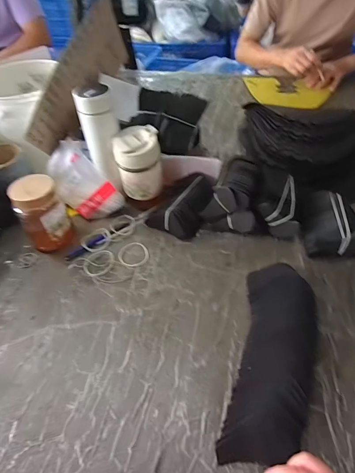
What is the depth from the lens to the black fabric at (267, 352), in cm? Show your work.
Opposite edges: (290, 265), (253, 463)
Real size across the line of sight ≈ 26.8 cm
Apparent size = √((290 − 253)² + (463 − 265)²) = 201 px
Focal length ≈ 300 px
Distance from the camera = focal length × real size / apparent size = 300 × 26.8 / 201 = 40.0 cm
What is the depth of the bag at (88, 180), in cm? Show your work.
Opposite edges: (59, 144), (110, 214)
Real size across the line of sight ≈ 17.5 cm
Apparent size = √((110 − 59)² + (214 − 144)²) = 87 px
Distance from the camera = focal length × real size / apparent size = 300 × 17.5 / 87 = 60.3 cm
